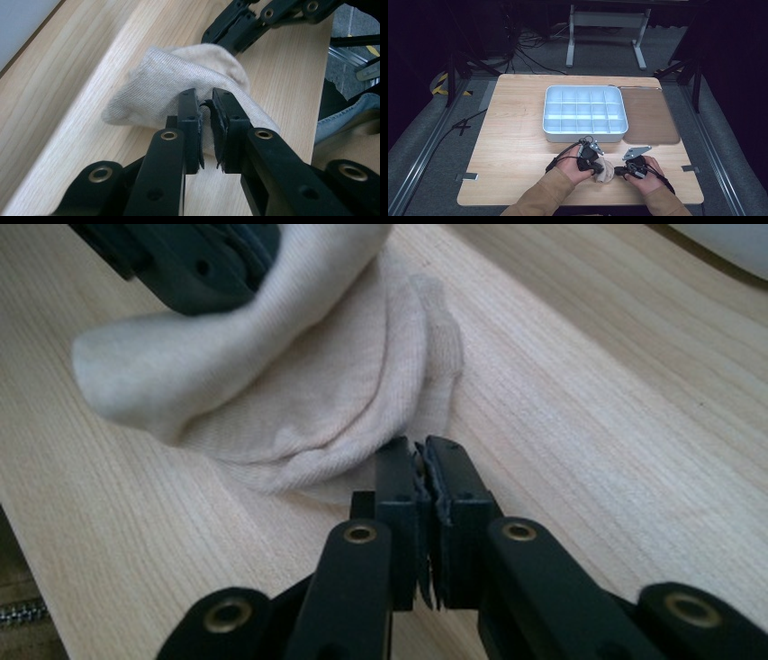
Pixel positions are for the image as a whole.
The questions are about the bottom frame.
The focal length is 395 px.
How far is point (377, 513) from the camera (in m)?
0.07
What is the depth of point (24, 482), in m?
0.13
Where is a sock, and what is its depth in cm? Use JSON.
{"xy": [299, 395], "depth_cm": 9.2}
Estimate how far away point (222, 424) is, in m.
0.10
